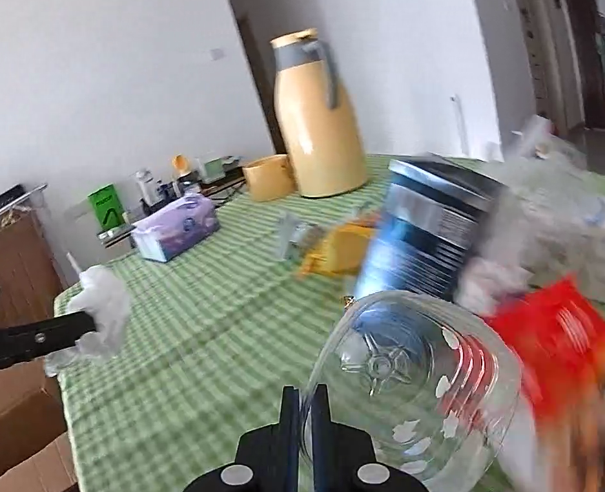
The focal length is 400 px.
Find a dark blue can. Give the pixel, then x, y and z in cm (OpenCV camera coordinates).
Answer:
(425, 229), at (7.4, -1.1, 23.3)

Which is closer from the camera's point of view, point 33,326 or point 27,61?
point 33,326

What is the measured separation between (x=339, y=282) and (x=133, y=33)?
2.723m

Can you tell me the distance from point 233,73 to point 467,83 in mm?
1742

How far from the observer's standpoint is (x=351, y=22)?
315.2 cm

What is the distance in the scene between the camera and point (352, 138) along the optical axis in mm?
705

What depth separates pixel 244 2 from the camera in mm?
4022

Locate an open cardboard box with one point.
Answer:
(5,468)

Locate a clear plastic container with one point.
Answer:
[412,403]

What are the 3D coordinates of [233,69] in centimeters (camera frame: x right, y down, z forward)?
(-52.3, -136.4, 281.5)

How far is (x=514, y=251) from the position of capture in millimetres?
236

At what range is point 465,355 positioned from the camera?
0.148m

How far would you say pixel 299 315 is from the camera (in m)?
0.393

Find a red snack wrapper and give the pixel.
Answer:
(599,397)

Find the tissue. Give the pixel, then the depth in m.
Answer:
(105, 306), 0.219 m

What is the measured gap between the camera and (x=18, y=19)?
5.899 feet

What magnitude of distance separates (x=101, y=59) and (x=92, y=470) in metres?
2.722

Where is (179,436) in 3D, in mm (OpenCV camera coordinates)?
(-99, 148, 278)

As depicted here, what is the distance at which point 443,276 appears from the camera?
0.769 ft

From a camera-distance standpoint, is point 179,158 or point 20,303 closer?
point 20,303

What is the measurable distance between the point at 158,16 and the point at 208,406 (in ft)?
9.547

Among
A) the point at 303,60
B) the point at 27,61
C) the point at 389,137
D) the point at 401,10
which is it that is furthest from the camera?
the point at 389,137
